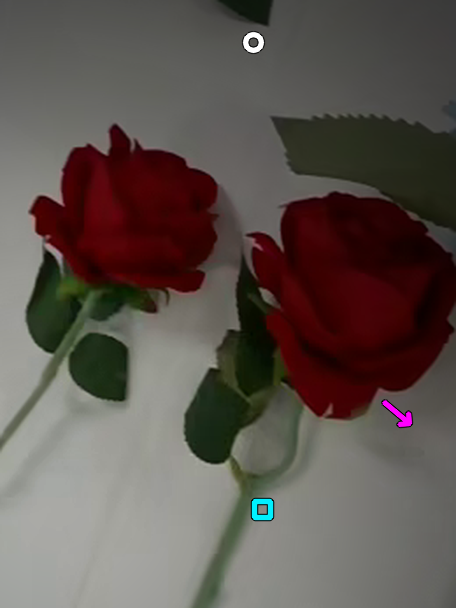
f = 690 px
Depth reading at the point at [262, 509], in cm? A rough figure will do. 34 centimeters
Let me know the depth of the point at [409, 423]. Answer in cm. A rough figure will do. 30 centimeters
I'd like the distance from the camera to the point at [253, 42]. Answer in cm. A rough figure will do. 36 centimeters
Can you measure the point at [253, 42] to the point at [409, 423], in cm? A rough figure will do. 21 centimeters
